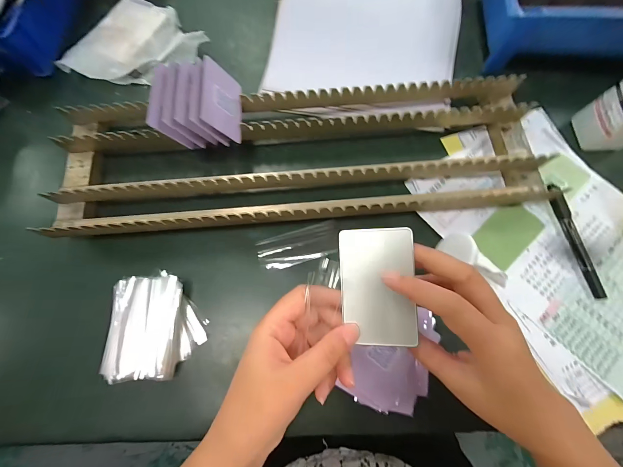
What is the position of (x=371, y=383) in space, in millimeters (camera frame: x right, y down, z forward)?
(59, 147, 266)

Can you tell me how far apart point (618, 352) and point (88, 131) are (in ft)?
2.157

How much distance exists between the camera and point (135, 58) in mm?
379

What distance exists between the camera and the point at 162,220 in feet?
0.924

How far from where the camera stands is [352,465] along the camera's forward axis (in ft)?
1.095

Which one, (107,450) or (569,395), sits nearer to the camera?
(569,395)

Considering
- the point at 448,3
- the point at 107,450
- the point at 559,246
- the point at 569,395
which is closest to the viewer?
the point at 569,395

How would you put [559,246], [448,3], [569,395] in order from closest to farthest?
[569,395], [559,246], [448,3]

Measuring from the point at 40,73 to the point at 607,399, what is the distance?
0.800 m

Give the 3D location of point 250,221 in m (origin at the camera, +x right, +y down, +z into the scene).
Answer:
(-0.069, -0.013, 0.303)

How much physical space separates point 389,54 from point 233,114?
0.260 meters

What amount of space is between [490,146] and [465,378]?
0.983 feet

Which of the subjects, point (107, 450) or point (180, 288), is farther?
point (107, 450)

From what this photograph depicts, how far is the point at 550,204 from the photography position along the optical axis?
32.8 cm

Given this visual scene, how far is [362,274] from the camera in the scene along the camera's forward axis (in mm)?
206

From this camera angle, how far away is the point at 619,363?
276mm

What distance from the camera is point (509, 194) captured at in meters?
0.287

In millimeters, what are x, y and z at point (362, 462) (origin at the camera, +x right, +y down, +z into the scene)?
(64, 286, 338)

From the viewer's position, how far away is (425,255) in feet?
0.648

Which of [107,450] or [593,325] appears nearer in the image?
[593,325]

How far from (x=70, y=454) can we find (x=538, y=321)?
1.344 meters

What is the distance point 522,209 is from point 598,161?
14.9 centimetres

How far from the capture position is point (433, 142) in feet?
1.188
